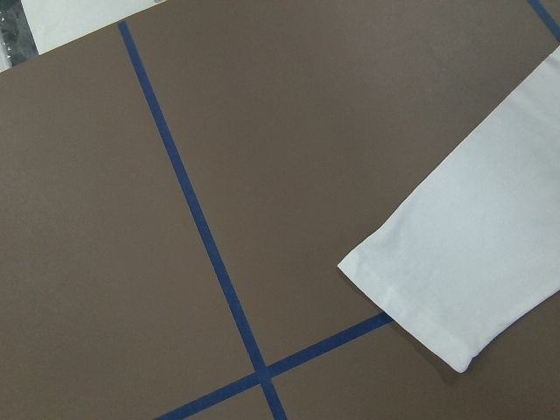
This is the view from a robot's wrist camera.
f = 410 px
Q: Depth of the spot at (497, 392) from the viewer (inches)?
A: about 13 in
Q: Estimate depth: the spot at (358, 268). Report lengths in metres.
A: about 0.36 m
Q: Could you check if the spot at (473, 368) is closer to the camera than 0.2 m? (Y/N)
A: N
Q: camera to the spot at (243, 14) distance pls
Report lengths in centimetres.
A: about 44 cm
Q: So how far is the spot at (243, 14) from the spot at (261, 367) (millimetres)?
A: about 357 mm
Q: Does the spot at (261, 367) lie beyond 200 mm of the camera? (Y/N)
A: Y
